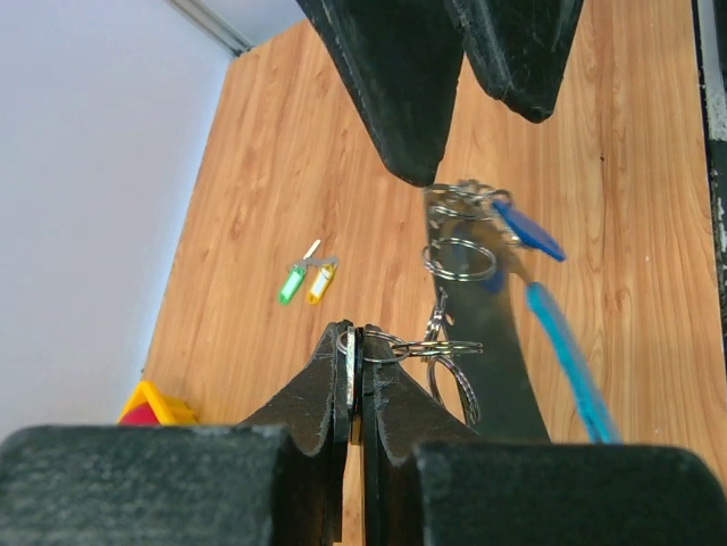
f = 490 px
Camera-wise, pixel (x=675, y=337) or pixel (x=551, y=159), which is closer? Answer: pixel (x=675, y=337)
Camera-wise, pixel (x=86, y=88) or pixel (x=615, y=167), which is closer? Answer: pixel (x=615, y=167)
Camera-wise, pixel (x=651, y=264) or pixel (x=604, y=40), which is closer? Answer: pixel (x=651, y=264)
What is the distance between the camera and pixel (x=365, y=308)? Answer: about 499 millimeters
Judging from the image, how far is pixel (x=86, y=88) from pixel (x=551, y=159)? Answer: about 675 millimeters
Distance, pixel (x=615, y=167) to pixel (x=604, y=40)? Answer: about 132 millimeters
